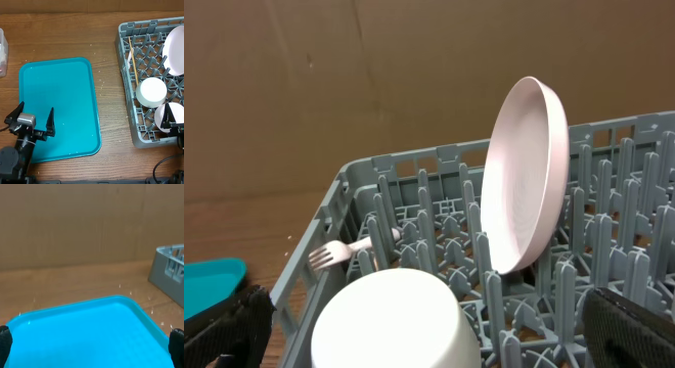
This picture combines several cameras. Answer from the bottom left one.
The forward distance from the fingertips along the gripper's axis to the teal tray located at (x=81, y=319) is 9 inches.
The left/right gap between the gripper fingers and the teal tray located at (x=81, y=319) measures 1 inch to the left.
